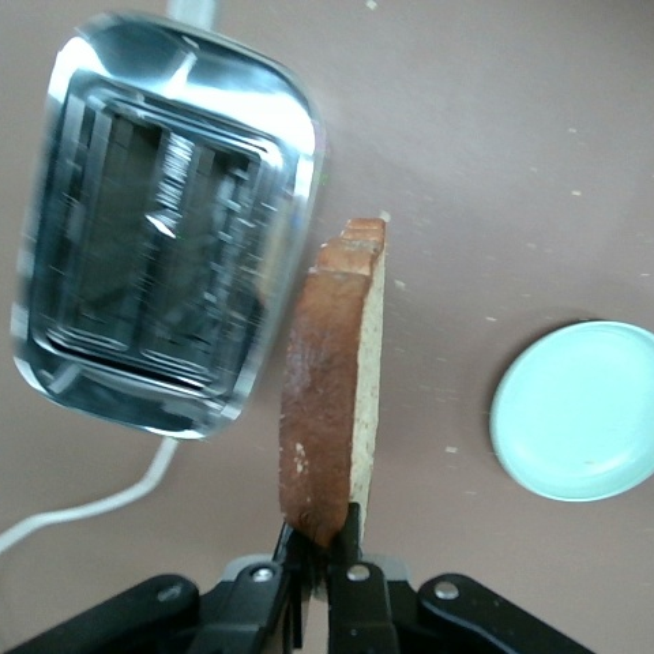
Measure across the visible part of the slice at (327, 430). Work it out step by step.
Physical size ≈ 9.1 cm
Edges: (322, 546), (338, 236)
Size in pixels = √((338 - 322)² + (546 - 236)²) = 310 px
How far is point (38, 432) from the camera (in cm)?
54.3
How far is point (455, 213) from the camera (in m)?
0.497
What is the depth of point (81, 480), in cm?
56.0
